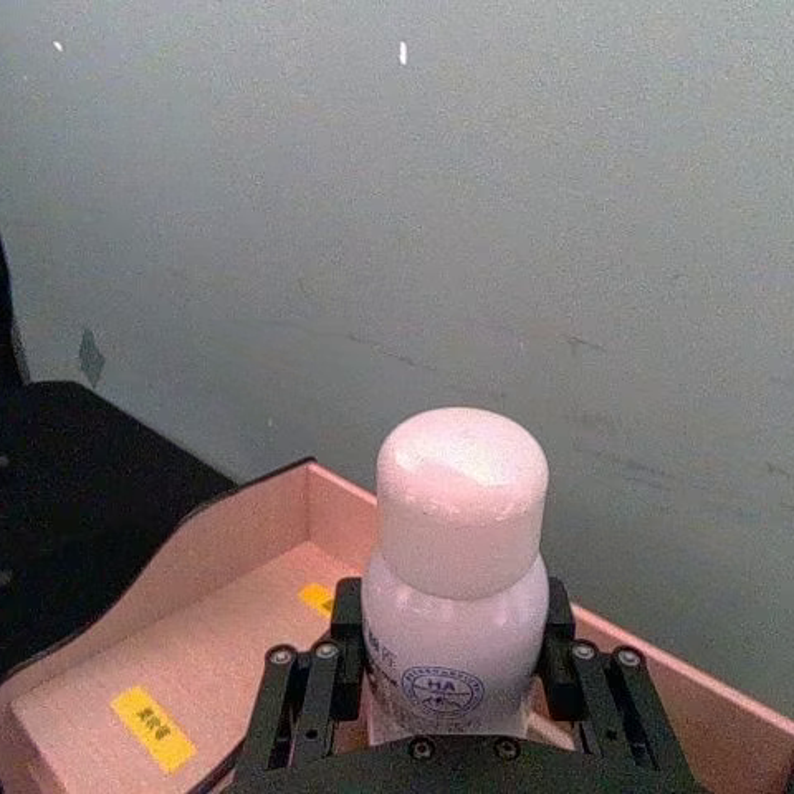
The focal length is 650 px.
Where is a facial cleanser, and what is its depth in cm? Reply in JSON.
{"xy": [454, 553], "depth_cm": 11.9}
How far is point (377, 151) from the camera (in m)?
0.398
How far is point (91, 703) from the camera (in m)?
0.286
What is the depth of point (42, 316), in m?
0.831
